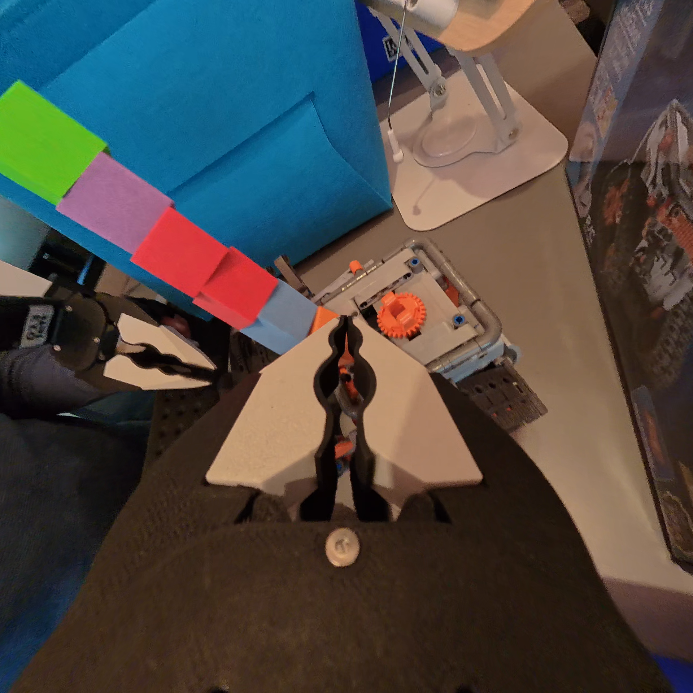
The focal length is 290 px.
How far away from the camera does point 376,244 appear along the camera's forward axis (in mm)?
349

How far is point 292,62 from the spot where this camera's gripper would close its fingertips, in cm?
20.9

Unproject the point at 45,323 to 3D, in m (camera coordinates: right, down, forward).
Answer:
(-0.280, -0.021, 0.271)

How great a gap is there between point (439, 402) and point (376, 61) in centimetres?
57.2

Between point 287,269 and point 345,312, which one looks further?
point 287,269

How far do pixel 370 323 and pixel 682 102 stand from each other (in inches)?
6.88

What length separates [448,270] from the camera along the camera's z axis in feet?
0.542

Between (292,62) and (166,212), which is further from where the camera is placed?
(292,62)

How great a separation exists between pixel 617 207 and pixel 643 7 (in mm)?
97

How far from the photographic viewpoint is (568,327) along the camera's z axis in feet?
0.761

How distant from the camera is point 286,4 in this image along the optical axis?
19.4 centimetres

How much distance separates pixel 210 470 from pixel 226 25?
270 millimetres

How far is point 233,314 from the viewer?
0.132 m

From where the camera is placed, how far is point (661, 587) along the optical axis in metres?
0.166

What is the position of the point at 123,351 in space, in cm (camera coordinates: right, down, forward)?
(-22.8, 0.5, 29.8)

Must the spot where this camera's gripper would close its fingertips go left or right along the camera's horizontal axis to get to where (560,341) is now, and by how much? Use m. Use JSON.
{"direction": "right", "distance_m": 0.170}

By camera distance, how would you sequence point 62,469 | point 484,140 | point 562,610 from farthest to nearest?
point 62,469
point 484,140
point 562,610

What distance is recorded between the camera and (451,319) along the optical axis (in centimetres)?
15.5

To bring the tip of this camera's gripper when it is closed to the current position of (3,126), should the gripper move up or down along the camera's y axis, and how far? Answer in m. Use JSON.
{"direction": "up", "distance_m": 0.055}

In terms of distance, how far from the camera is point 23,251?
142.3 centimetres

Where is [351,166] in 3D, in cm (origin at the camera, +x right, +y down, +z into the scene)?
(0.4, -17.2, 27.8)

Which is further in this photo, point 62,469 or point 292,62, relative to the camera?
point 62,469

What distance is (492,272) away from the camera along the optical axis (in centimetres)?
27.5

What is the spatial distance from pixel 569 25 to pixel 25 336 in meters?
0.655

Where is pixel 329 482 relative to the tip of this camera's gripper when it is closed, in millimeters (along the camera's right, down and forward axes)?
(-16, 137, 108)

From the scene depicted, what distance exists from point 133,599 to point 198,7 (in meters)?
0.286

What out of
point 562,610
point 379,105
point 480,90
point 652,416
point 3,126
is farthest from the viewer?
point 379,105
